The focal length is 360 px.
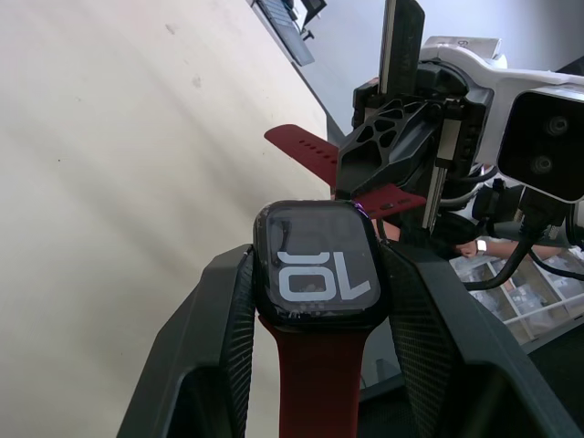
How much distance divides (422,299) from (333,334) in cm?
2.5

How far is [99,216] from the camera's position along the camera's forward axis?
0.502 ft

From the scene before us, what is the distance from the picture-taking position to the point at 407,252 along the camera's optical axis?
0.088 meters

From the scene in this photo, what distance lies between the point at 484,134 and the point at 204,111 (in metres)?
0.198

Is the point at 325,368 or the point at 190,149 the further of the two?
the point at 190,149

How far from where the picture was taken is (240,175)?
0.889 ft

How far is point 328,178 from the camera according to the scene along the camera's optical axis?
135 millimetres

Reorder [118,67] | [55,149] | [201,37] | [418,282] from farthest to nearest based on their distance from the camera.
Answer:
1. [201,37]
2. [118,67]
3. [55,149]
4. [418,282]

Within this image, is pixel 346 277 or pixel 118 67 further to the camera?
pixel 118 67

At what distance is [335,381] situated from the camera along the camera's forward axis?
3.52 inches

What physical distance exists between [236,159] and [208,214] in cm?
7.8

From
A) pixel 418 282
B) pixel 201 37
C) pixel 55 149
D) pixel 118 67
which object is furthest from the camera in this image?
pixel 201 37

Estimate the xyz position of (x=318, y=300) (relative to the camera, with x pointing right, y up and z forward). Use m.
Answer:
(0.006, -0.019, 0.084)

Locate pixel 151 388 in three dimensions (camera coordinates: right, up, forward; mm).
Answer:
(-23, -27, 58)

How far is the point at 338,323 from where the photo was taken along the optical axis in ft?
0.270

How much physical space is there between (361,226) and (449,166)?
82mm

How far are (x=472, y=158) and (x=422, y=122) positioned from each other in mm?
29

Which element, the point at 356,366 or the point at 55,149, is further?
the point at 55,149

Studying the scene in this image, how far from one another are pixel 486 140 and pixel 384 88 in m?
0.055

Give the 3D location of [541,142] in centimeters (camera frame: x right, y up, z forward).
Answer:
(10.4, 3.2, 14.7)

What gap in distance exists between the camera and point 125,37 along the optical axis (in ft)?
0.793

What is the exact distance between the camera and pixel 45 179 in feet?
0.465

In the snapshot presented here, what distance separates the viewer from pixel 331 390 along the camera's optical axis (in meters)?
0.090
